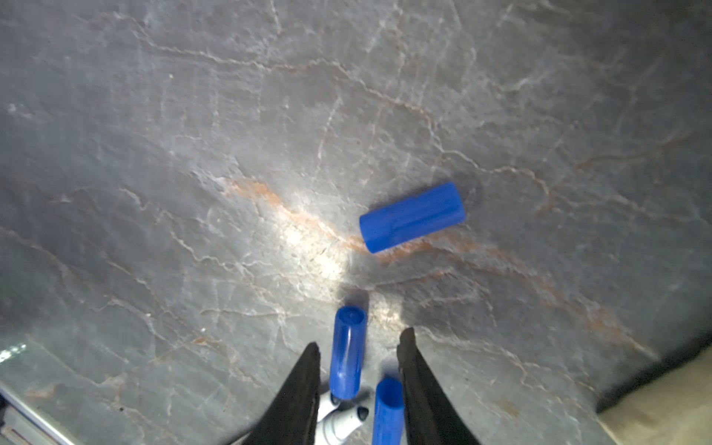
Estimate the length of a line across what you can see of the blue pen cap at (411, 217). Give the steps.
Physical size ≈ 1.3 cm
Opposite edges: (405, 199), (418, 236)
Size in the image = √((418 - 405)² + (236 - 199)²) = 39 px
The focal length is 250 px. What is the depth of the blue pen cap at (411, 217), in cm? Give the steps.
Distance = focal length · physical size / size in the image = 250 · 1.3 / 39 = 8.3 cm
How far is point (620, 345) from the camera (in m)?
0.09
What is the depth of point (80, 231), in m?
0.13
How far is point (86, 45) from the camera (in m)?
0.10
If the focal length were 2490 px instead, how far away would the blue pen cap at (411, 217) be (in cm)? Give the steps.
Distance = focal length · physical size / size in the image = 2490 · 1.3 / 39 = 83.0 cm
